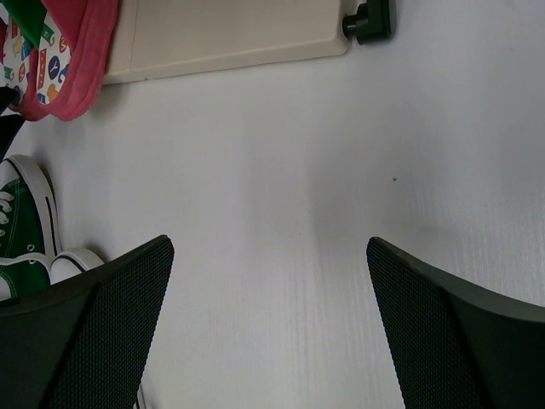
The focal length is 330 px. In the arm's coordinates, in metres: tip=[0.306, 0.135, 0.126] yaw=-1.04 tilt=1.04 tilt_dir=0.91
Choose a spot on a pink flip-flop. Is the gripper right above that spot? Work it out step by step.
Pink flip-flop: at (78, 27)
Where the gripper would land: (352, 236)
Gap right in the image ≈ -0.259 m
Gap up in the image ≈ 0.205 m
Image right, in the arm's axes = (cos(yaw), sin(yaw)) = (cos(-1.04), sin(-1.04)) = (0.506, -0.862)
Image up, in the arm's axes = (-sin(yaw), cos(yaw)) = (0.862, 0.506)
Move = gap right · image right + gap up · image up = -0.259 · (0.506, -0.862) + 0.205 · (0.862, 0.506) = (0.046, 0.327) m
Target = tip + move = (0.306, 0.135) + (0.046, 0.327) = (0.352, 0.462) m
Length of the move = √(0.046² + 0.327²) = 0.330 m
Lined up (within 0.02 m)? 0.330 ≥ 0.02, so no
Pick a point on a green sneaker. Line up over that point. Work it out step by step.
Green sneaker: at (29, 226)
Where the gripper would land: (352, 236)
Gap right in the image ≈ -0.412 m
Gap up in the image ≈ 0.003 m
Image right, in the arm's axes = (cos(yaw), sin(yaw)) = (cos(-1.04), sin(-1.04)) = (0.506, -0.862)
Image up, in the arm's axes = (-sin(yaw), cos(yaw)) = (0.862, 0.506)
Move = gap right · image right + gap up · image up = -0.412 · (0.506, -0.862) + 0.003 · (0.862, 0.506) = (-0.206, 0.357) m
Target = tip + move = (0.306, 0.135) + (-0.206, 0.357) = (0.100, 0.492) m
Length of the move = √((-0.206)² + 0.357²) = 0.412 m
Lined up before the move (within 0.02 m)? 0.412 ≥ 0.02, so no
